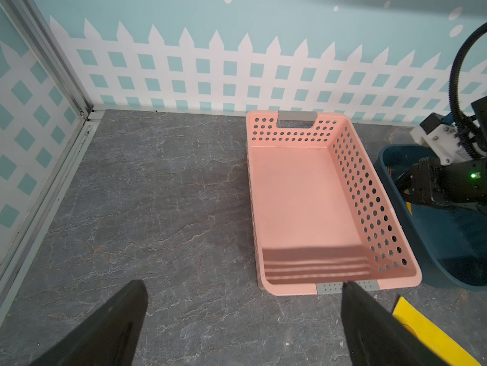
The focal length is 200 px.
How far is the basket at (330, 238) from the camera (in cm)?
33.6
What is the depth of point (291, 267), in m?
0.33
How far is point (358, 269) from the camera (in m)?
0.34
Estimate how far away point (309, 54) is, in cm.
43.9
